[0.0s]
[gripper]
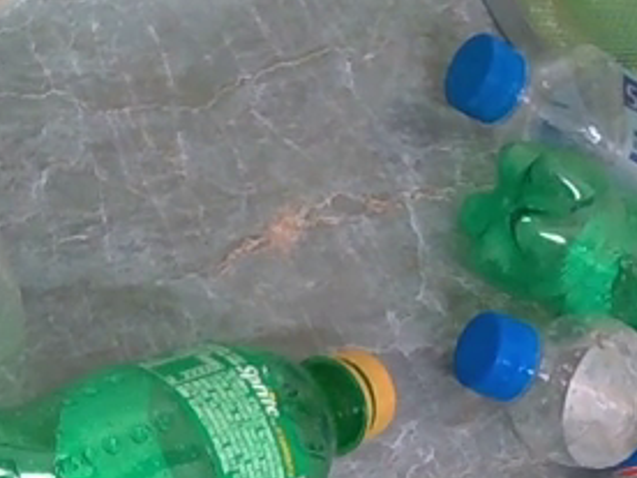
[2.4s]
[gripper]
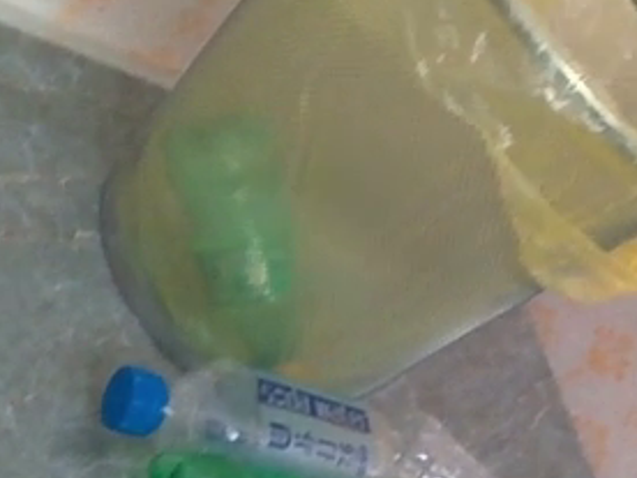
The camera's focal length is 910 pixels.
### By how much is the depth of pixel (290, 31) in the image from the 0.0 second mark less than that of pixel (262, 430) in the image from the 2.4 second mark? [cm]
9.9

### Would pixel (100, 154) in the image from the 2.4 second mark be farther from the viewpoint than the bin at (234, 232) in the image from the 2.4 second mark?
yes

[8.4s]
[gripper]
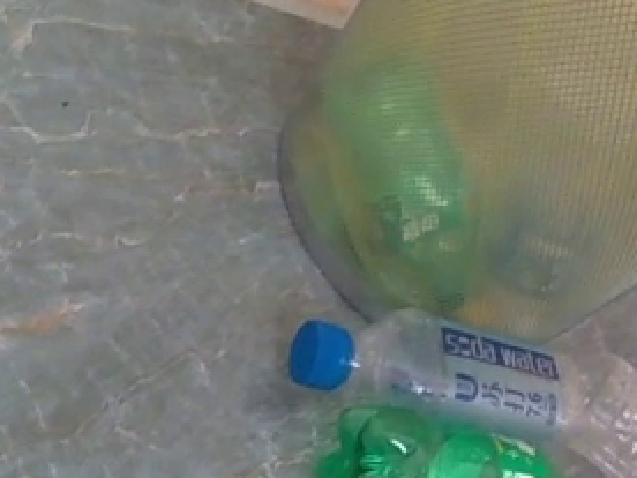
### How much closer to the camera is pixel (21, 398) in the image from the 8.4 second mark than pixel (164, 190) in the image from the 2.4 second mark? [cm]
12.9

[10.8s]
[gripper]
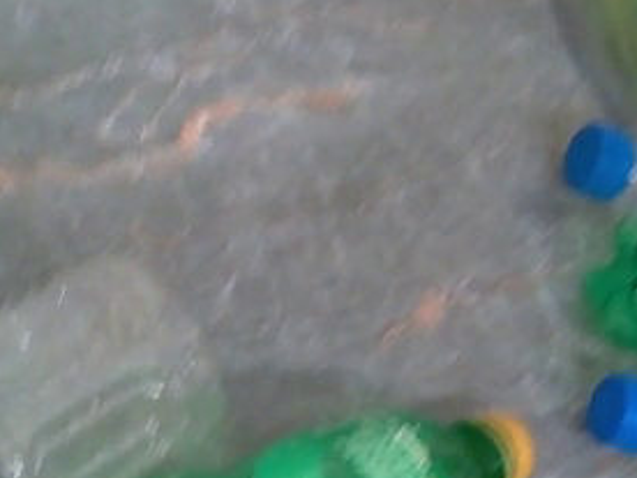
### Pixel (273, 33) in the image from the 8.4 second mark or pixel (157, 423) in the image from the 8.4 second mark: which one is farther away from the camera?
pixel (273, 33) in the image from the 8.4 second mark

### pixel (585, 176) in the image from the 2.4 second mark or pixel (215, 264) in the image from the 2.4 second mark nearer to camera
pixel (585, 176) in the image from the 2.4 second mark

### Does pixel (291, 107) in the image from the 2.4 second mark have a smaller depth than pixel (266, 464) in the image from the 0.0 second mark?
no

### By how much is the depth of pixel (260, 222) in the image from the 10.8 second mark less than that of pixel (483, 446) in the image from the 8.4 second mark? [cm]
6.5

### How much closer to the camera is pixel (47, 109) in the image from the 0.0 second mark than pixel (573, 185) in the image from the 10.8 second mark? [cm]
10.7

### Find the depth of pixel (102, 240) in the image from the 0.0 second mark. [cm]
28.8

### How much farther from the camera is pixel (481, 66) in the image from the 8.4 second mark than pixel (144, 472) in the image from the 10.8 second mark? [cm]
15.3

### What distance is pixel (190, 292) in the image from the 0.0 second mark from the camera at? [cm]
29.8

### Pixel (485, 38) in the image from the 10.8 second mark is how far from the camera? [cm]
44.9

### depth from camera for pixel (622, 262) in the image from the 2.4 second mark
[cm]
42.3

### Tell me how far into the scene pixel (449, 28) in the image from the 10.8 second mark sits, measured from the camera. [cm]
44.2

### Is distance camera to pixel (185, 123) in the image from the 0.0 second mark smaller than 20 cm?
no

